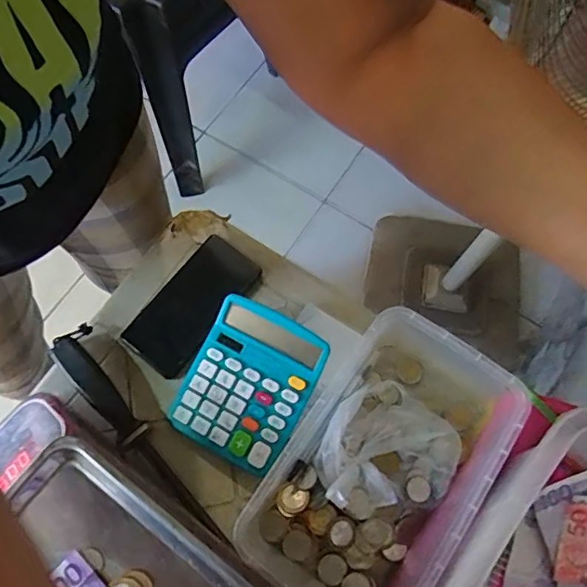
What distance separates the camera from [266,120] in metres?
1.453

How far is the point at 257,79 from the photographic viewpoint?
151.9 centimetres

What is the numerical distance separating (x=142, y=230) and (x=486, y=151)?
1.611 feet

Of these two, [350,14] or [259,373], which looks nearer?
[350,14]

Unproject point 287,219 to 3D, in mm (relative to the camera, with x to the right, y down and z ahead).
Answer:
(-15, -194, 1387)

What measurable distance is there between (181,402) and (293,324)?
13.6 cm

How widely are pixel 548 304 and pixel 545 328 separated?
6.0 centimetres

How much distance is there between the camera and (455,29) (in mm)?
291

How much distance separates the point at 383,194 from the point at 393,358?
0.854 meters

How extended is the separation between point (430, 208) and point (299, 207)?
33.5 centimetres

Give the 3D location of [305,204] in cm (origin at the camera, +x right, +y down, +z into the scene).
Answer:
(3.2, -23.3, 137.8)

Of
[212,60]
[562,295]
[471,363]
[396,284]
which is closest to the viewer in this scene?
[471,363]

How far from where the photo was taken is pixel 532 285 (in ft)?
4.103

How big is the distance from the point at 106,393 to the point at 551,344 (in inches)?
37.20

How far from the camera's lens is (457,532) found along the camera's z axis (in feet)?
1.422

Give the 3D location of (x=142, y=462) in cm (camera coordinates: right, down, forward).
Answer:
(-14.5, 16.1, 50.3)

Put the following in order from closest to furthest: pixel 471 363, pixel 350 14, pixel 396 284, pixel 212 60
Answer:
pixel 350 14, pixel 471 363, pixel 396 284, pixel 212 60

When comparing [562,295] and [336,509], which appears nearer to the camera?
[336,509]

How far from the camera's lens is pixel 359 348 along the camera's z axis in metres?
0.477

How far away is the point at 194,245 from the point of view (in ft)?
1.952

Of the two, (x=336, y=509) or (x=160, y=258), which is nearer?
(x=336, y=509)

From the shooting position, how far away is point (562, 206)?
0.867 feet

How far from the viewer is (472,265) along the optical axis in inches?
47.40
